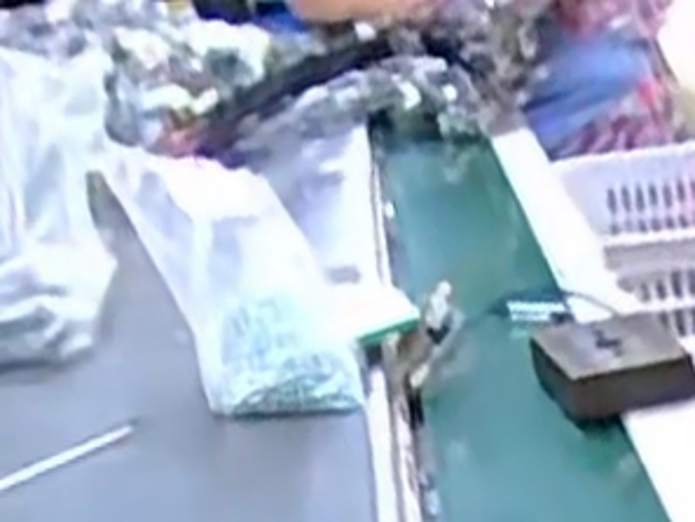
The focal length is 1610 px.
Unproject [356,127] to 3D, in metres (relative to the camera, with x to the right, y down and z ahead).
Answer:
(0.008, -0.124, 1.503)

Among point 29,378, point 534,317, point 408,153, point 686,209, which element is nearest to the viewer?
point 29,378

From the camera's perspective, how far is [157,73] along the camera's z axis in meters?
1.480

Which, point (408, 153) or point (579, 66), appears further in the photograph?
point (579, 66)

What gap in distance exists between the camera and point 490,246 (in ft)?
4.952

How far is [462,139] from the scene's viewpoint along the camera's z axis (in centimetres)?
148.7

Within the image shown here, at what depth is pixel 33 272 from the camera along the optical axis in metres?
0.923

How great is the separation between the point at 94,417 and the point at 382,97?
2.470ft

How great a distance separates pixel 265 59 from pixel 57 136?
64.2cm

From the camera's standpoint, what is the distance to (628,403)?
810 mm

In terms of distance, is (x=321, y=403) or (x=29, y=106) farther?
(x=29, y=106)

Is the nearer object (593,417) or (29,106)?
(593,417)

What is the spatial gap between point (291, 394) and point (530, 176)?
74.0 cm

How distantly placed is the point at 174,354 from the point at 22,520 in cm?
21.1

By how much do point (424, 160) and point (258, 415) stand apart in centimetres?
69.2

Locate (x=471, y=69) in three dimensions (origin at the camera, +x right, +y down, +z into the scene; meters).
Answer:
(0.118, -0.183, 1.544)

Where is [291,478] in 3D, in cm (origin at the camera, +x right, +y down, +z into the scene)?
(-2.5, 9.8, 71.9)

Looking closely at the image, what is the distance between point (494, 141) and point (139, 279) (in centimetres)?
58.4

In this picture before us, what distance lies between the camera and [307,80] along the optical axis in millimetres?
1386

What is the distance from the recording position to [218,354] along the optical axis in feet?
2.677

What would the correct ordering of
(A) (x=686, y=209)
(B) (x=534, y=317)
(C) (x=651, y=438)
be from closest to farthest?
1. (C) (x=651, y=438)
2. (B) (x=534, y=317)
3. (A) (x=686, y=209)

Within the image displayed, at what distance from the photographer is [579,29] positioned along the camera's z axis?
81.66 inches

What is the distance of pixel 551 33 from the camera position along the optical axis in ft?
6.704
